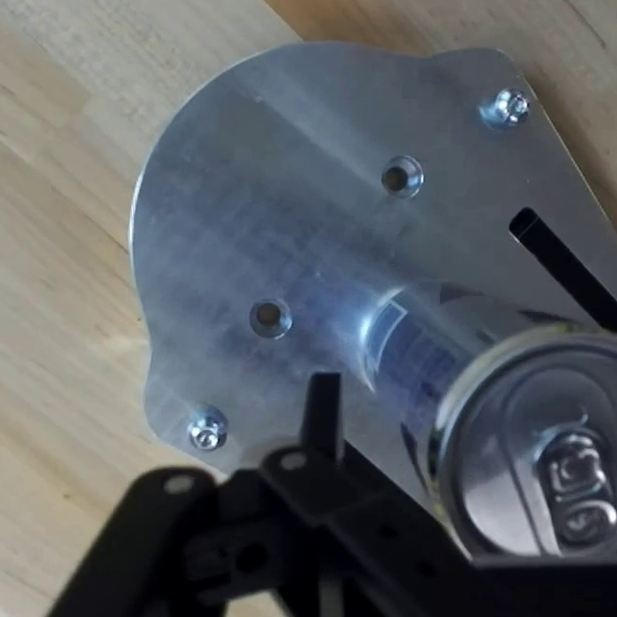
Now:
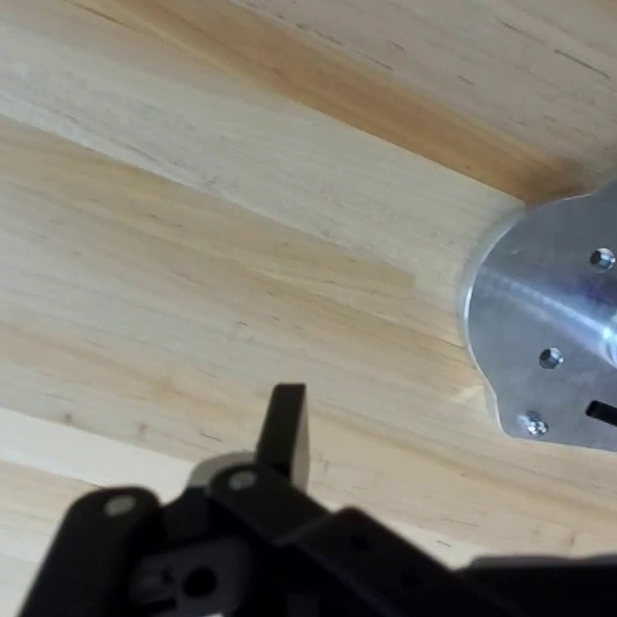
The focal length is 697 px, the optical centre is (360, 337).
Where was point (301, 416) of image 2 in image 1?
on the gripper
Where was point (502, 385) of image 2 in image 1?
[168, 334]
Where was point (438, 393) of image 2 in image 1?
[68, 324]
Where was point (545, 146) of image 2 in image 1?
out of view
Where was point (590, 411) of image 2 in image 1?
hidden
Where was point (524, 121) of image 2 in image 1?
out of view
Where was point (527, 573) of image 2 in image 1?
on the gripper
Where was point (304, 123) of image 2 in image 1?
out of view
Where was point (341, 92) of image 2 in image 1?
out of view
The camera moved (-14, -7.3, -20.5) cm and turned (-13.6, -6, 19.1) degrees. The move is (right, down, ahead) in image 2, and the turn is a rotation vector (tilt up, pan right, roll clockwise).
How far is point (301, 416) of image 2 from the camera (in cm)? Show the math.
In image 1: it moves with the camera, so can't triangulate
Depth by eye ≈ 14.3 cm
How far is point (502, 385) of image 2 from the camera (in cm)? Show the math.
In image 1: (168, 334)
Lens distortion: small
Corrected for the turn = (168, 334) rotated by (13.6, 6, -19.1) degrees = (223, 222)
Shift in x = 223 - 502 = -279 px
Pixels from centre = 223 - 360 = -137 px
Depth = (focal length × move right - pixels from centre × move ahead) / shift = (697 × (-14) - (-137) × (-20.5)) / (-279) = (-9758 - 2808.5) / (-279) = -12566.5 / (-279) = 45.0 cm
